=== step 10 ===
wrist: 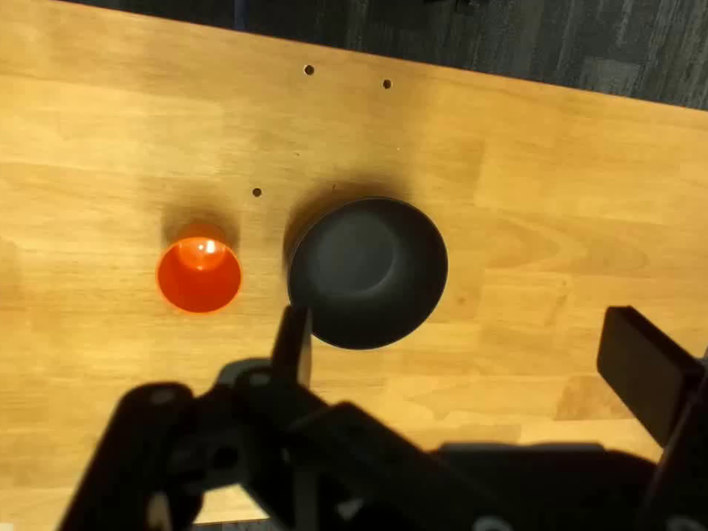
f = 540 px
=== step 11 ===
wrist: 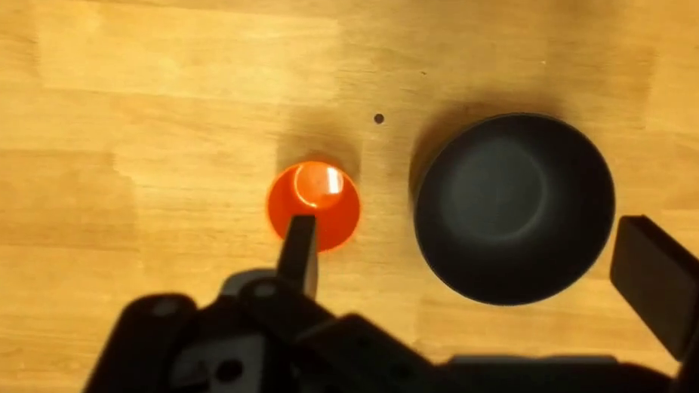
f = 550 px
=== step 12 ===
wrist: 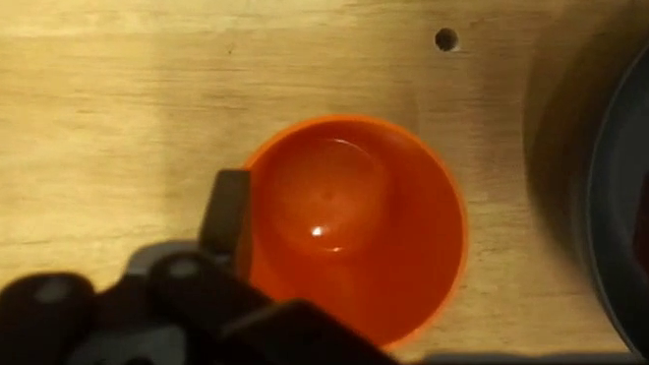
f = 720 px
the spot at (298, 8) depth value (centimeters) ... 29.7
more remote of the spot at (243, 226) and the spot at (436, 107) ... spot at (436, 107)
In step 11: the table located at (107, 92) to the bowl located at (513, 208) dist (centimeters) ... 39.0
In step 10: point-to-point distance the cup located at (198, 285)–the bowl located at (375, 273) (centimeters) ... 19.4
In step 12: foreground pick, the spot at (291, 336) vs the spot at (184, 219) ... spot at (291, 336)
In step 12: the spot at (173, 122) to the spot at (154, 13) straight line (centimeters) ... 4.6
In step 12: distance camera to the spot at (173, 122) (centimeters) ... 30.2
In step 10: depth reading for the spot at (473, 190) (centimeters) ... 61.5
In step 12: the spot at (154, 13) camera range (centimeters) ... 29.6
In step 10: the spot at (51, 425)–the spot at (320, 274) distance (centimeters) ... 34.6
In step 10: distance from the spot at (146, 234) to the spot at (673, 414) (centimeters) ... 51.7
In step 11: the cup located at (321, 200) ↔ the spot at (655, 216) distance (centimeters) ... 32.5
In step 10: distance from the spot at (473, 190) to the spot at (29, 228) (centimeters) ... 46.2
